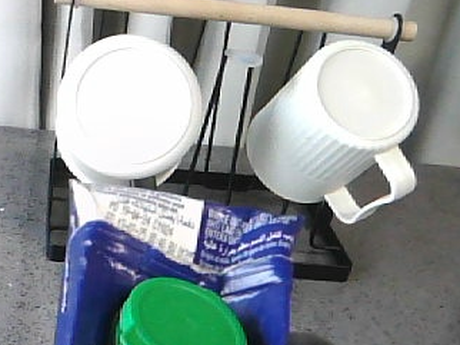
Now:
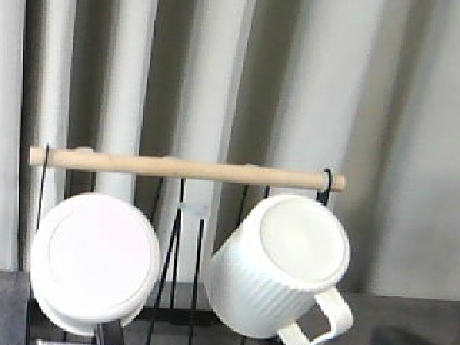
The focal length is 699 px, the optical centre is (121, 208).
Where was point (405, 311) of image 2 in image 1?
[456, 181]
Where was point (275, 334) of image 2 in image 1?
[321, 198]
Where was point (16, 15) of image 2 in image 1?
out of view
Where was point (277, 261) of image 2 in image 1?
[335, 115]
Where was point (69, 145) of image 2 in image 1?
out of view
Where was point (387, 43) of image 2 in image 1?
out of view
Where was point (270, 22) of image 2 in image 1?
out of view
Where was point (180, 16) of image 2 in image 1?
out of view
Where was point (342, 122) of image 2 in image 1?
out of view
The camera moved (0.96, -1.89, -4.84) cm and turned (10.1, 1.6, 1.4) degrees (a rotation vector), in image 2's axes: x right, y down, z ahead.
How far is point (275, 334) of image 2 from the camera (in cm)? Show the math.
Match in image 1: (321, 198)
Lens distortion: small
Corrected for the turn = (321, 198) rotated by (-10.1, -1.6, -1.4) degrees = (304, 317)
Shift in x = 304 − 275 = 29 px
Pixels from centre = 304 − 121 = 183 px
Depth = (focal length × move right − pixels from centre × move ahead) / shift = (699 × 0.96 − 183 × (-4.84)) / 29 = (671.04 − (-885.72)) / 29 = 1556.76 / 29 = 53.7 cm
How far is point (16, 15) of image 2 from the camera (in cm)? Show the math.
Match in image 1: out of view, so can't triangulate
Depth by eye ≈ 60.1 cm
